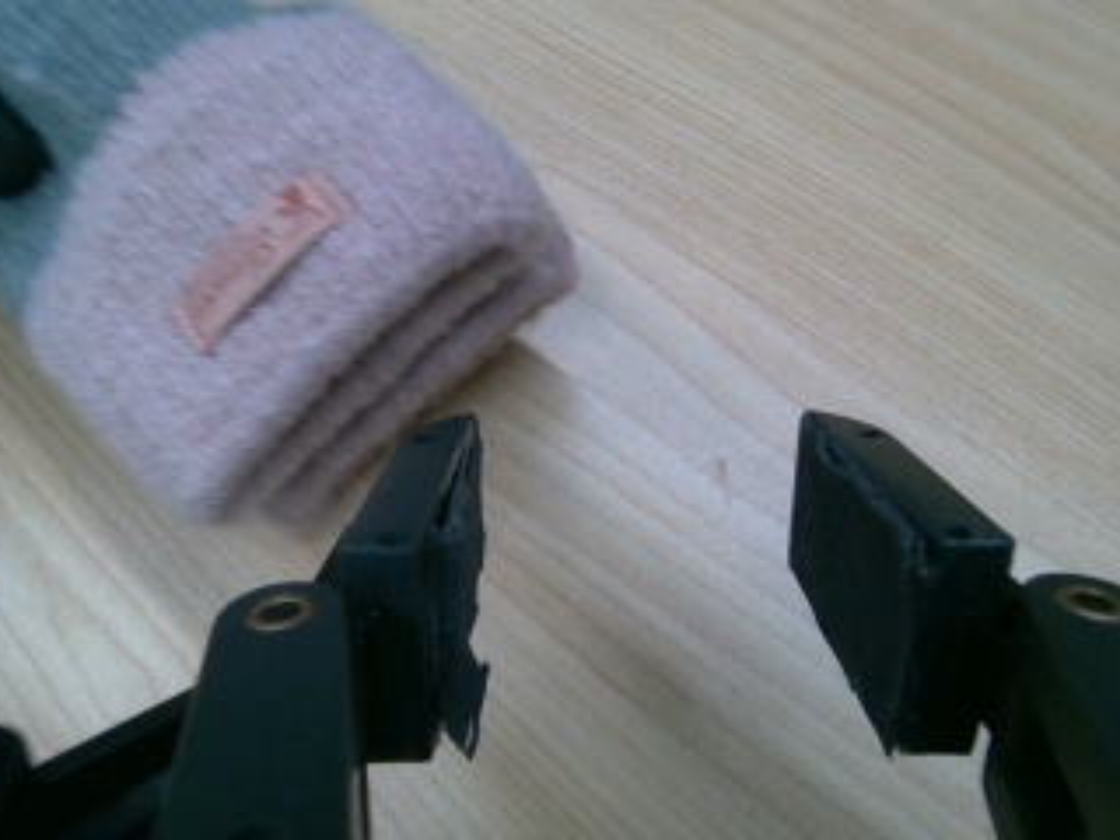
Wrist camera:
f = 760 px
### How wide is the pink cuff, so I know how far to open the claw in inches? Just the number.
3.1

